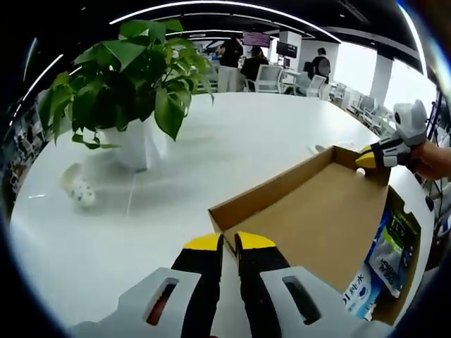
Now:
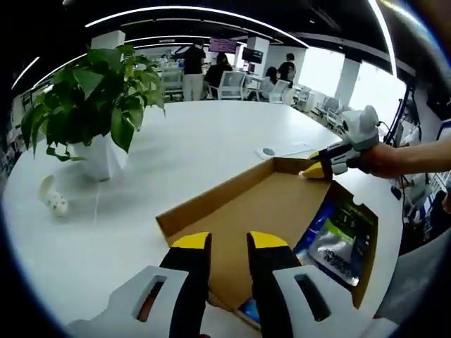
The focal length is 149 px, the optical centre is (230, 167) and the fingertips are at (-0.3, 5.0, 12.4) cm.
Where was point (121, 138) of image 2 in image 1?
[167, 122]
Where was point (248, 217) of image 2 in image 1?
[306, 214]
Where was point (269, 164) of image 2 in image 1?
[327, 154]
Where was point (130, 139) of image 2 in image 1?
[179, 123]
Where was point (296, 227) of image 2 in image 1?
[360, 230]
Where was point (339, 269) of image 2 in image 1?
[389, 280]
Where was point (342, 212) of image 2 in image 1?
[394, 220]
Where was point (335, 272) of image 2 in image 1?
[385, 283]
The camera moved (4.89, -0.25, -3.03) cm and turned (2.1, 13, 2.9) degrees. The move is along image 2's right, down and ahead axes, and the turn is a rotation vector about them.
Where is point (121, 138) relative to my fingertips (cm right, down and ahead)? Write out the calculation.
In image 1: (167, 122)
Lens distortion: too large to triangulate
Depth by eye ≈ 18.1 cm
Right of the camera ≈ -16.8 cm
Down from the camera ≈ -4.5 cm
From the fingertips = (right, down, depth) - fingertips = (-16.8, -4.5, 18.1) - (-0.3, 5.0, 12.4) = (-16.5, -9.5, 5.7) cm
Between the fingers? no
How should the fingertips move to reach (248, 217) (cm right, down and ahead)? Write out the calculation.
In image 1: (306, 214)
Lens distortion: too large to triangulate
Depth by eye ≈ 22.7 cm
Right of the camera ≈ 2.8 cm
Down from the camera ≈ 8.0 cm
From the fingertips = (right, down, depth) - fingertips = (2.8, 8.0, 22.7) - (-0.3, 5.0, 12.4) = (3.1, 3.0, 10.3) cm
Between the fingers? no
